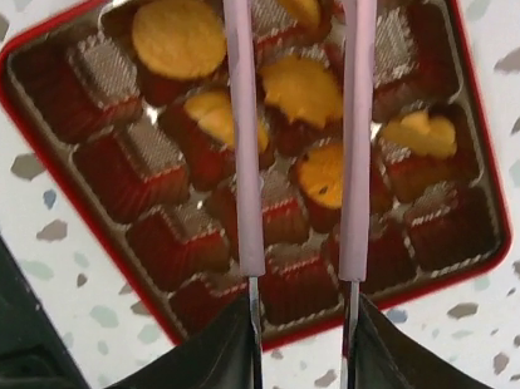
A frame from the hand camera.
Give the lateral move that would center the gripper on the round cookie at (178, 33). Use a full sentence. The left-right offset of the round cookie at (178, 33) with respect to the end effector is 5.6 cm left.
Could you estimate how far the round cookie at (178, 33) is from the camera? Use a full sentence. Seen from the camera, the round cookie at (178, 33) lies at a depth of 21.7 cm.
